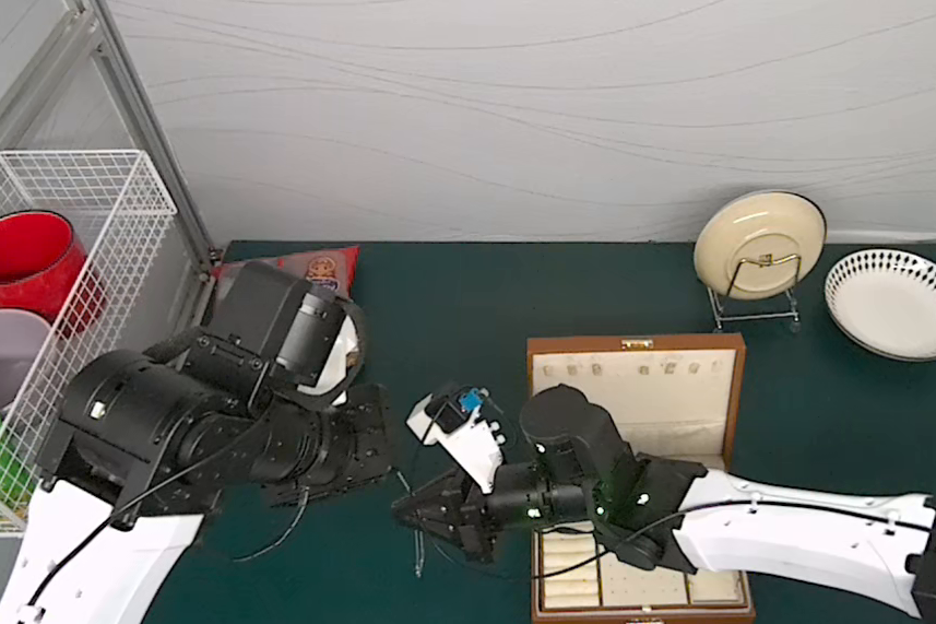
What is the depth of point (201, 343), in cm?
44.7
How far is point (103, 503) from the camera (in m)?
0.37
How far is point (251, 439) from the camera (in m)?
0.42
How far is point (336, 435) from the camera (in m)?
0.52
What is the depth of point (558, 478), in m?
0.64
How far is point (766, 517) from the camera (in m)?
0.57
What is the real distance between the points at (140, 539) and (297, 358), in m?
0.13
